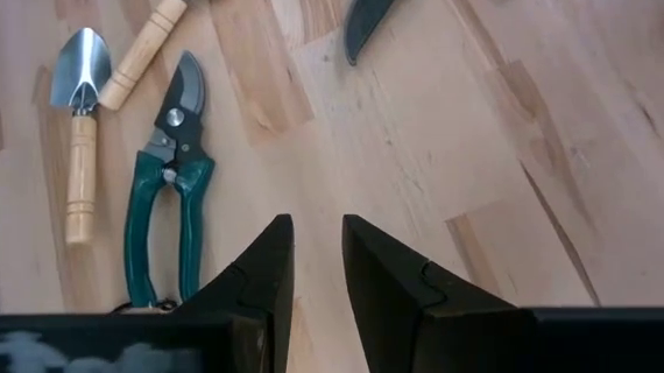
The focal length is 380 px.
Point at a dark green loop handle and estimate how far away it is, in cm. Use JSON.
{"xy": [193, 174], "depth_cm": 23.3}
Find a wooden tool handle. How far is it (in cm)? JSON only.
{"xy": [170, 8], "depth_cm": 26.2}
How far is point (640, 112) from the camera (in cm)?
17.2
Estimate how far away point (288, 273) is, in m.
0.080
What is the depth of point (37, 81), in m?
0.314
